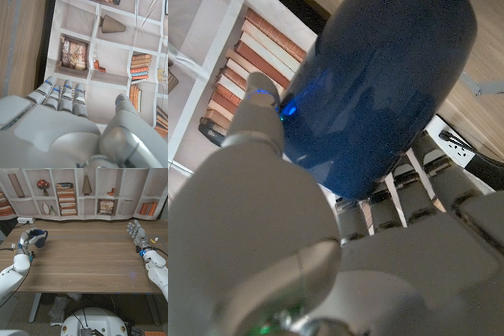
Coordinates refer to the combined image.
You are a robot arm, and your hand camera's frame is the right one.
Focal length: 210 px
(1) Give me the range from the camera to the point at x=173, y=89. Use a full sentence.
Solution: From where the picture was taken, the point at x=173, y=89 is about 45.8 cm away.
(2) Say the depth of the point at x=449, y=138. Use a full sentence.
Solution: The camera is separated from the point at x=449, y=138 by 45.7 cm.
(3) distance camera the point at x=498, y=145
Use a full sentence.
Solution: Measured from the camera, the point at x=498, y=145 is 36.7 cm away.
